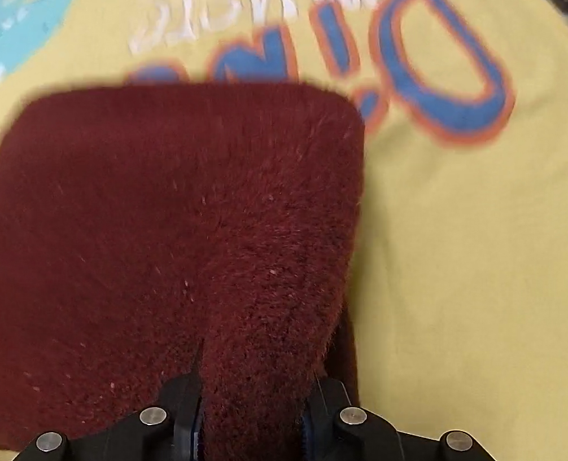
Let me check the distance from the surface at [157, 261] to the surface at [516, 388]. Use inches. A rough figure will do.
I get 8 in.
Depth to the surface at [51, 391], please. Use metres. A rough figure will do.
That's 0.11 m.
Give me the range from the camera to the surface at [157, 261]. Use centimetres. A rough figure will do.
Maybe 13 cm.
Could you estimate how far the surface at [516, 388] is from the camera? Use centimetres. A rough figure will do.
Approximately 16 cm.
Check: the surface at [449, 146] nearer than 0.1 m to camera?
nope
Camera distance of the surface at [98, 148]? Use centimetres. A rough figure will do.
About 15 cm from the camera.
